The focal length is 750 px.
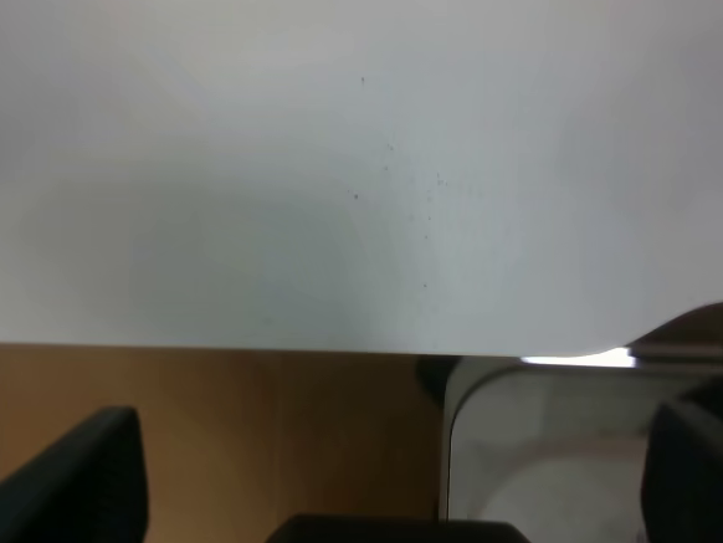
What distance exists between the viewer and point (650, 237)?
0.305 metres

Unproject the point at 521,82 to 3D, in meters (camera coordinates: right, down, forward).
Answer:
(0.063, -0.075, 0.299)

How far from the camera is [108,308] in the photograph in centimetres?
32.4

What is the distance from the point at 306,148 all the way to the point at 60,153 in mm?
101

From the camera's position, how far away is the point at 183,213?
0.316 meters

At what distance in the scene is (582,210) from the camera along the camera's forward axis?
0.306 meters

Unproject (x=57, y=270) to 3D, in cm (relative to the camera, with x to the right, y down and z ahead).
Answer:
(-12.8, -0.1, 32.2)

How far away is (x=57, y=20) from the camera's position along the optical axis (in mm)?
307

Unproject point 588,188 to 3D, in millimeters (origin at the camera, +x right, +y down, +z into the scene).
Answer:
(92, -34, 304)

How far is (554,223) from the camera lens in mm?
307

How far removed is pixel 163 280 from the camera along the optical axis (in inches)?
12.63

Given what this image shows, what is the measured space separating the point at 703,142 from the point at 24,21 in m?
0.274

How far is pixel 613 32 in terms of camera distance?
0.962 feet

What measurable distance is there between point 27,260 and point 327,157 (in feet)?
0.439

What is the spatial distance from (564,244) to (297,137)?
118 mm

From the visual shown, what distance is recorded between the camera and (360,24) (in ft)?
0.980

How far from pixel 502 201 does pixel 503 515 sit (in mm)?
137

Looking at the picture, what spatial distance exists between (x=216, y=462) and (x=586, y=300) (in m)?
0.175
